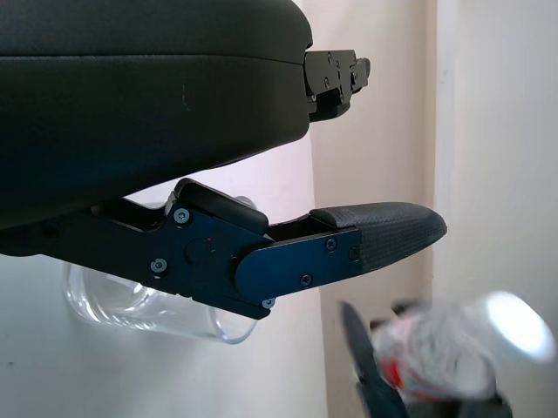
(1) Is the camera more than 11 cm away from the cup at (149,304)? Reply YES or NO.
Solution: YES
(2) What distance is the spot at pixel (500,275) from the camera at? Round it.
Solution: 78 cm, roughly.
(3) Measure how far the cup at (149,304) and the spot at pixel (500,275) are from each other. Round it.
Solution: Around 84 cm.
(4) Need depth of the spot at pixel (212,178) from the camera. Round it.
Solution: The camera is 32 cm from the spot at pixel (212,178).
